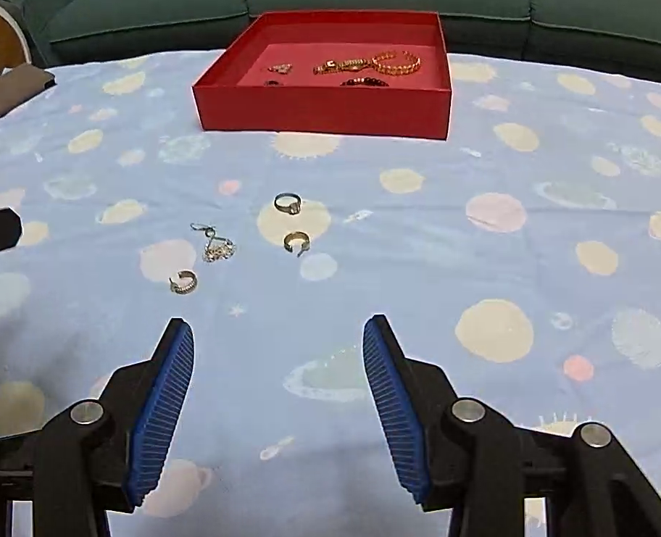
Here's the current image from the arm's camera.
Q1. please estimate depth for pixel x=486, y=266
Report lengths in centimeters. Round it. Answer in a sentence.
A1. From the viewpoint of this photo, pixel x=486, y=266 is 28 centimeters away.

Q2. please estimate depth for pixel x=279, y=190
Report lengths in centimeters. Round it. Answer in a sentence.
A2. From the viewpoint of this photo, pixel x=279, y=190 is 34 centimeters away.

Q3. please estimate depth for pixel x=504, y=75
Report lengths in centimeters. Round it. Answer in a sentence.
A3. From the viewpoint of this photo, pixel x=504, y=75 is 46 centimeters away.

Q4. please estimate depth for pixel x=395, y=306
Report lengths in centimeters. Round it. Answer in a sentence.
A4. From the viewpoint of this photo, pixel x=395, y=306 is 26 centimeters away.

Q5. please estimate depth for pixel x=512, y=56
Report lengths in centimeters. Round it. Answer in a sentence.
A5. From the viewpoint of this photo, pixel x=512, y=56 is 98 centimeters away.

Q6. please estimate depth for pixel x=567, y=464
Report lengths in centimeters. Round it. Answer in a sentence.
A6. From the viewpoint of this photo, pixel x=567, y=464 is 7 centimeters away.

